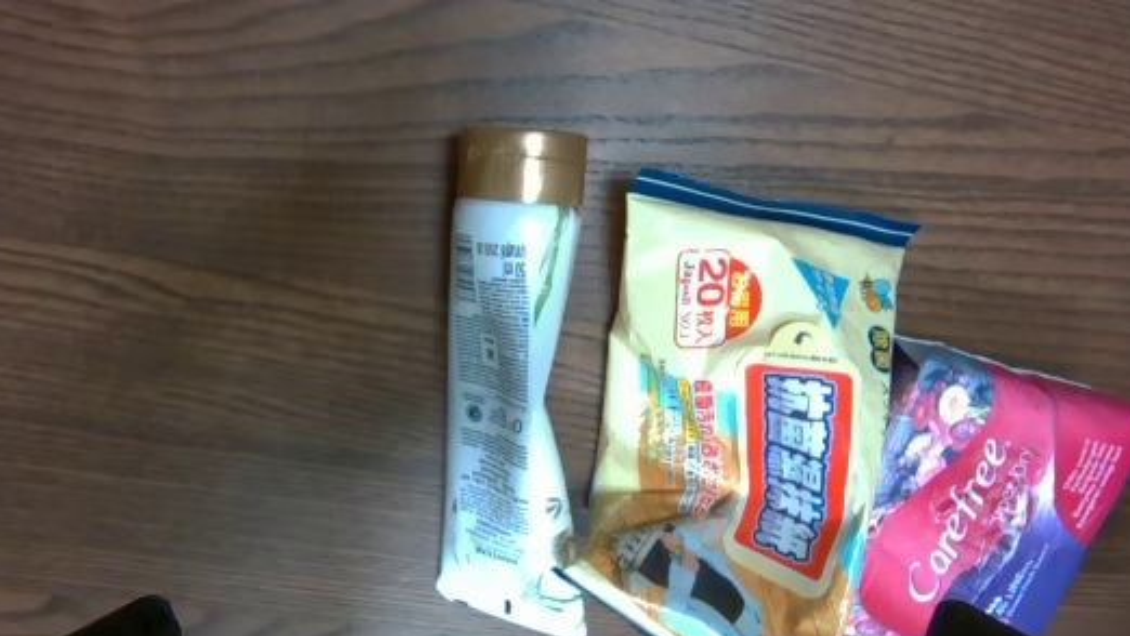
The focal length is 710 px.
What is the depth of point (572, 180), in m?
0.26
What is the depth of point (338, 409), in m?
0.31
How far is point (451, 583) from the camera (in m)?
0.33
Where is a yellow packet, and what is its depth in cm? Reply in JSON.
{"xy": [750, 336], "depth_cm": 27.7}
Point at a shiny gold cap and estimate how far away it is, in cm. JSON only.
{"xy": [520, 163], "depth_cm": 24.5}
